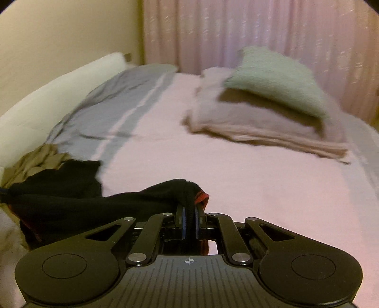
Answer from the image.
Q1. how far is the olive garment @ x=35, y=161 from the folded blanket @ x=260, y=125 in real life
In centimeters, please. Just the number.
A1. 84.3

Q2. the depth at the folded blanket @ x=260, y=125? In centimeters, please. Just the number.
A2. 56.0

Q3. Please verify whether the lens is less than 24 cm from the olive garment @ x=35, y=161. True or false?
A3. false

Q4. closer to camera: point x=261, y=154 or point x=258, y=42?
A4. point x=261, y=154

